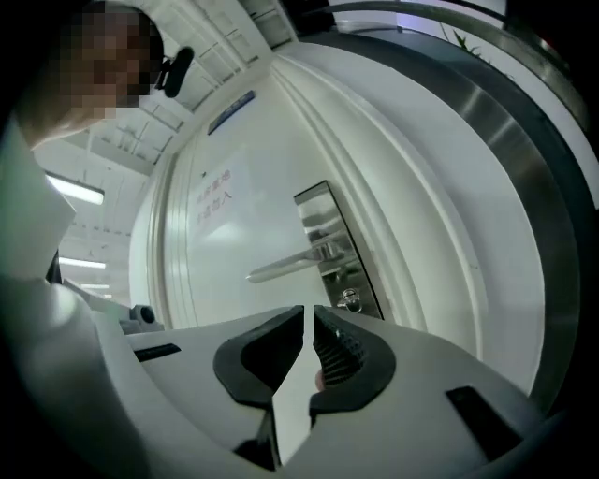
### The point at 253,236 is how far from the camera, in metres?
The depth is 0.294 metres.

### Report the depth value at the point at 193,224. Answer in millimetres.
I'd estimate 409 millimetres.

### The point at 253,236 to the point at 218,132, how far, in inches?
Roughly 22.1 inches.

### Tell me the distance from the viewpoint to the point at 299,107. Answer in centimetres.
About 28.1 centimetres.

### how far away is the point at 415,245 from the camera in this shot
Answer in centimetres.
Roughly 14.4 centimetres.

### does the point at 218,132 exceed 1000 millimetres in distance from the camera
no

